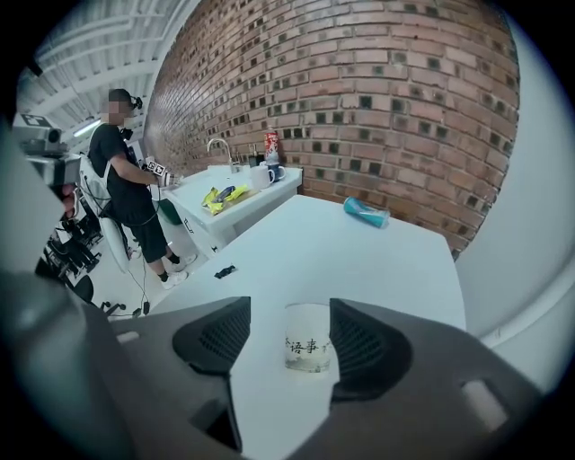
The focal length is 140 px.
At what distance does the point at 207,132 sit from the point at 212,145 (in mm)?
125

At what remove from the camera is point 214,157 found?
1.033m

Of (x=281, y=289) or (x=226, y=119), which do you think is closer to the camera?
(x=281, y=289)

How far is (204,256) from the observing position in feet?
4.339

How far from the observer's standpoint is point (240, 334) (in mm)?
75

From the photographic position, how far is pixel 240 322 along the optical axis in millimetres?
77

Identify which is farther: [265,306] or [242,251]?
[242,251]

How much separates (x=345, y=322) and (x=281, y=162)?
75.7 centimetres

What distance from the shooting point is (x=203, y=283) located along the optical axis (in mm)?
261

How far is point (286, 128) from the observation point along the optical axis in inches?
22.04

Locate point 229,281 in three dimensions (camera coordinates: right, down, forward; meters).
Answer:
(-0.128, 0.109, 0.266)

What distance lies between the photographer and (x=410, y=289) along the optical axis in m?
0.214

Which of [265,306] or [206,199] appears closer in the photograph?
[265,306]

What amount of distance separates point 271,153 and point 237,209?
0.353 m

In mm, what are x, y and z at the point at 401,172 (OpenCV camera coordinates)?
(413, -214, 396)

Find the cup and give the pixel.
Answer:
(307, 338)

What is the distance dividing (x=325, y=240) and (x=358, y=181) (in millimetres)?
352

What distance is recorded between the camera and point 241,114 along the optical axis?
0.638m
